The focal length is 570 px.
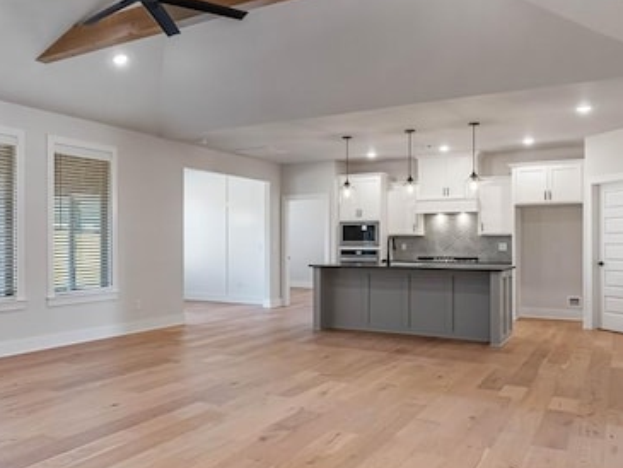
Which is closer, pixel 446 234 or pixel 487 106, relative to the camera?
pixel 487 106

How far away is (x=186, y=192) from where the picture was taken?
11.8m

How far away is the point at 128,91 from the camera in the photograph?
629 centimetres

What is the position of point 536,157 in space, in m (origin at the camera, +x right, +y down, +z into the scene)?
(3.46, -1.17, 9.17)

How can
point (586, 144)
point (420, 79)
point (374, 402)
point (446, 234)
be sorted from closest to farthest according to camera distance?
1. point (374, 402)
2. point (420, 79)
3. point (586, 144)
4. point (446, 234)

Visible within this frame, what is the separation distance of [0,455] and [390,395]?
2.72 metres

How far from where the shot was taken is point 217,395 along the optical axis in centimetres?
429

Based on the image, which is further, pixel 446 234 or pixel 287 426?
pixel 446 234

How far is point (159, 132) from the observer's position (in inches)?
297

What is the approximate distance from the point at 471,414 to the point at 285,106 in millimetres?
3922

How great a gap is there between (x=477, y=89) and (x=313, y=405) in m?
3.39

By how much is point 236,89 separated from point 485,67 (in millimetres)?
2590

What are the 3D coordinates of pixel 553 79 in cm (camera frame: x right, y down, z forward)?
(214, -137, 530)

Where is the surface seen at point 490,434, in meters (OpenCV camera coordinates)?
(1.09, 1.23, 3.55)

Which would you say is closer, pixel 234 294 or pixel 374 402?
pixel 374 402

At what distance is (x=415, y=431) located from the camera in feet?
11.7

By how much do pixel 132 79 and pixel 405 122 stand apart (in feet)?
10.6

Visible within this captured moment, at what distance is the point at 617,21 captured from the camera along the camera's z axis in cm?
444

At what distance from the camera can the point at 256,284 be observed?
10.8 meters

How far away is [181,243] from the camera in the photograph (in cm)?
817

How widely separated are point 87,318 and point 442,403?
4465 millimetres

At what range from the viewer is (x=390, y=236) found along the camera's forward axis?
10082 mm

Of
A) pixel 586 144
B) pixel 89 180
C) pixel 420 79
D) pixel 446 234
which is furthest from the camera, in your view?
pixel 446 234
